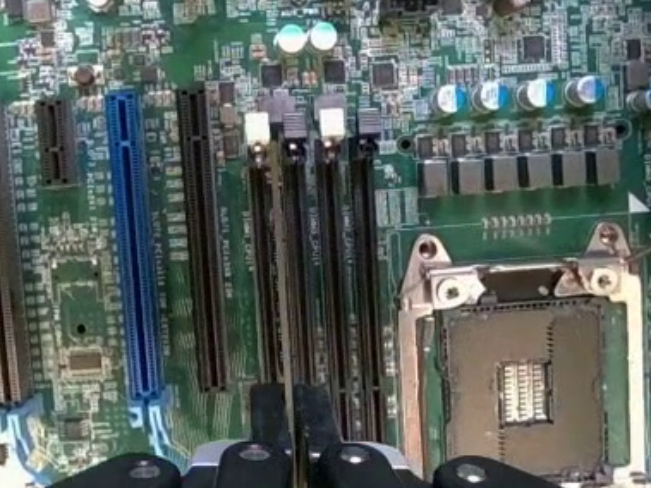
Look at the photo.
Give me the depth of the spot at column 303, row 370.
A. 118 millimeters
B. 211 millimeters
B
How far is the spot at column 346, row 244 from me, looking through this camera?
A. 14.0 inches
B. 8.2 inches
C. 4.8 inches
B
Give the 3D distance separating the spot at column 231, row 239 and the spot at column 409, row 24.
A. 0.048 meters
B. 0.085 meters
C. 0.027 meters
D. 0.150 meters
B
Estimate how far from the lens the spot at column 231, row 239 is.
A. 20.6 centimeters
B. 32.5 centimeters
A
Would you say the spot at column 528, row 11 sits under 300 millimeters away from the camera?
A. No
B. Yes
B
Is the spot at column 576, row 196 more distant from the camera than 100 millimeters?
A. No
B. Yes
B
